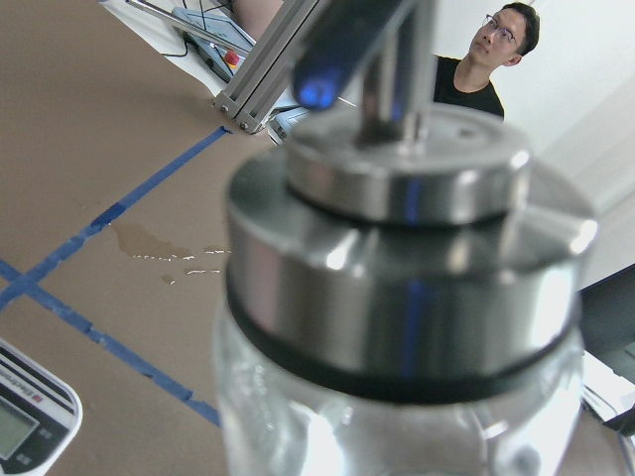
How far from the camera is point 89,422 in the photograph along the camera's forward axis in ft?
0.85

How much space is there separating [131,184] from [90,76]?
0.504 ft

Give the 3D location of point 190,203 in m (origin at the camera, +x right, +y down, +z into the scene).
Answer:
(-0.124, -0.032, 0.447)

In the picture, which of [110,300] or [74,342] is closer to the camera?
[74,342]

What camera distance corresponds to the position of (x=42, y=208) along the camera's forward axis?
333 mm

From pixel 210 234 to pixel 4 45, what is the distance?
259 mm

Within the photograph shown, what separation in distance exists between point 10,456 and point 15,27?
0.42 meters

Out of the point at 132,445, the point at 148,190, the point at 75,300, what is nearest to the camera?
the point at 132,445

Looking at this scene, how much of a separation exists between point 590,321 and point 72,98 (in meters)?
0.85

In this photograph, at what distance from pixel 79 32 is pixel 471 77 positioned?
1.56 m

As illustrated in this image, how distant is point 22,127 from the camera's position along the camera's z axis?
0.37 meters

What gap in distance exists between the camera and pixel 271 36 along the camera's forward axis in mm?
542

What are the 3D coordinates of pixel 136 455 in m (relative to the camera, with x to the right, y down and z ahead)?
(-0.105, 0.127, 0.264)

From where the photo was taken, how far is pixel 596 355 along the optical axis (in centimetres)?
87.6

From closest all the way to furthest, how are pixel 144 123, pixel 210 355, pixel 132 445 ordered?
pixel 132 445, pixel 210 355, pixel 144 123

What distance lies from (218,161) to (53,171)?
0.642 feet

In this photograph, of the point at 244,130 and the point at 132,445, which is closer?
the point at 132,445

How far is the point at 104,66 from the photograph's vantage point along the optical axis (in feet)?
1.66

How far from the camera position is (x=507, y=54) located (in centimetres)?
166.4

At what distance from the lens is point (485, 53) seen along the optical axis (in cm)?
168.3

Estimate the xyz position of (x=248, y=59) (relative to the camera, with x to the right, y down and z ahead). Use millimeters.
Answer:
(-86, -216, 561)

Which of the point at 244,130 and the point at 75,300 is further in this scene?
the point at 244,130

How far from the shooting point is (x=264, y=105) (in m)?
0.59
